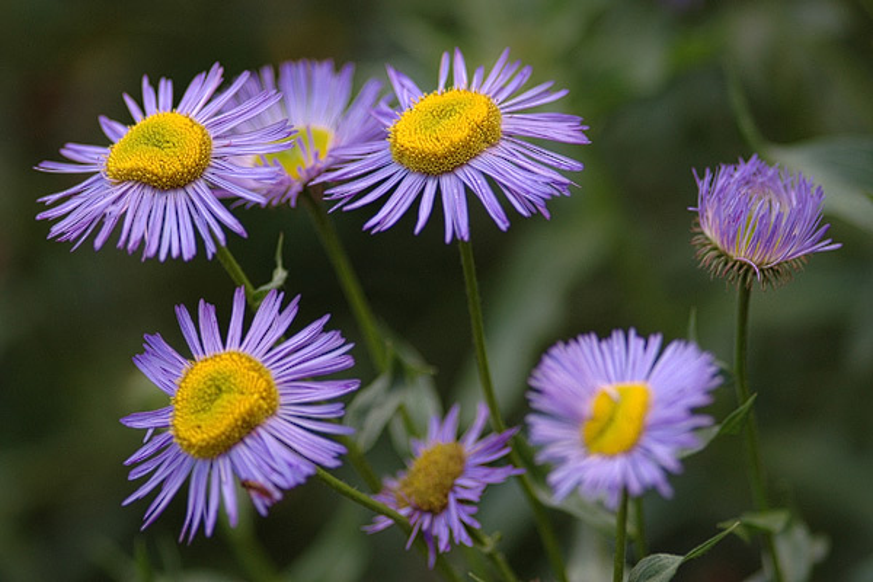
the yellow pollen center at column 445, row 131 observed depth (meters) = 0.212
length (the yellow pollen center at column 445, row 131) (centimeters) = 1.6
